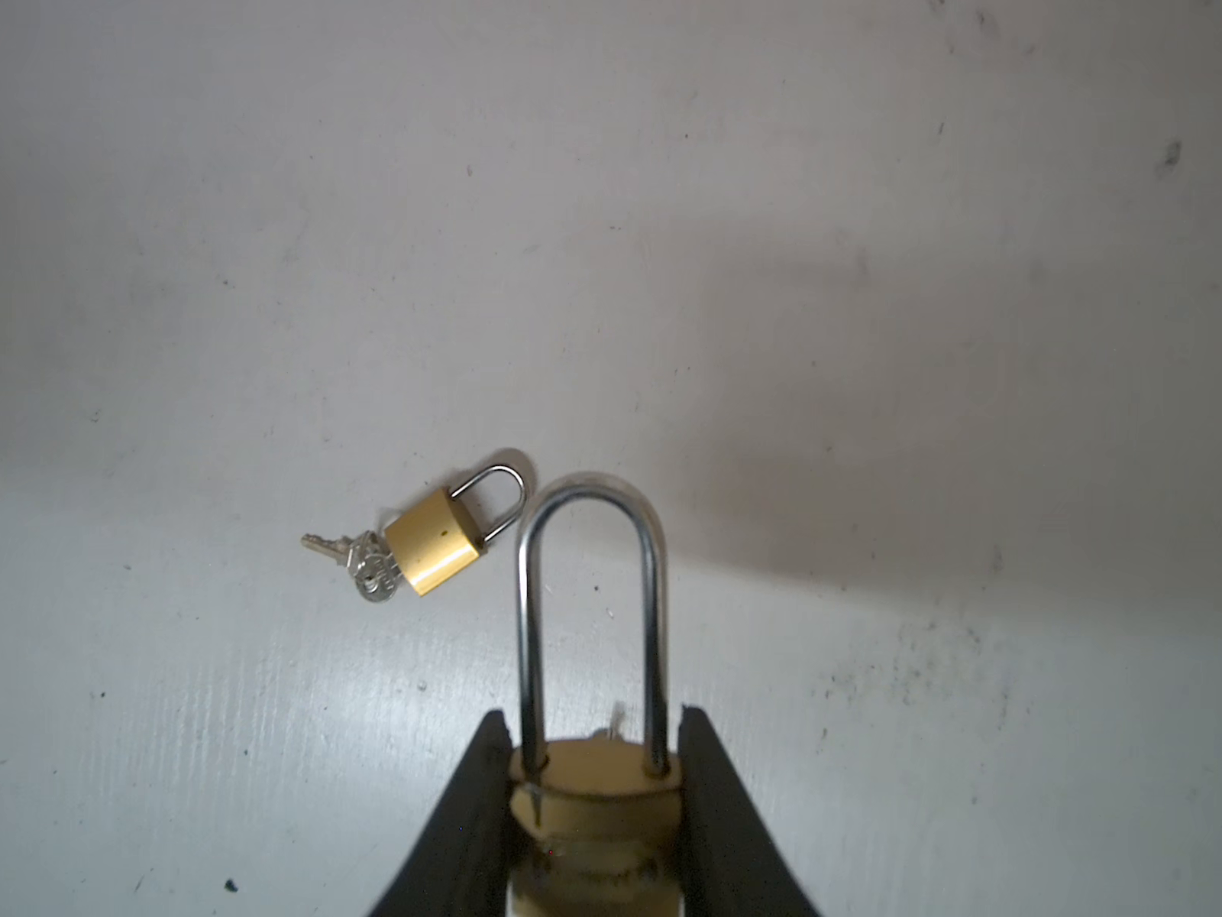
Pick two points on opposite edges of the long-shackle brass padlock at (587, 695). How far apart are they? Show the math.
Actual size: about 2.5 cm
Edges: (520, 695), (667, 695)
Size in the image = 667 - 520 = 147 px
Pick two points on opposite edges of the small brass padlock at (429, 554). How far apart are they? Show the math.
Actual size: about 2.4 cm
Edges: (412, 507), (440, 583)
Size in the image = sqrt((440 - 412)^2 + (583 - 507)^2) = 81 px
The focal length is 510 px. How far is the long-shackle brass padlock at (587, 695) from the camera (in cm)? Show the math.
Depth = focal length * actual size / size in the image = 510 * 2.5 / 147 = 8.7 cm
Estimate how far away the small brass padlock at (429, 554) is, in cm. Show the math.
Depth = focal length * actual size / size in the image = 510 * 2.4 / 81 = 15.1 cm
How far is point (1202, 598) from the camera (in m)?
0.141
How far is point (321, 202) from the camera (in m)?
0.179
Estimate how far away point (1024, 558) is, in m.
0.147
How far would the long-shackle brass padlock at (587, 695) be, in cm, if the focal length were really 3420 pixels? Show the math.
Depth = focal length * actual size / size in the image = 3420 * 2.5 / 147 = 58.2 cm
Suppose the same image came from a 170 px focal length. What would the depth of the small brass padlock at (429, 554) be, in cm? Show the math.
Depth = focal length * actual size / size in the image = 170 * 2.4 / 81 = 5.0 cm
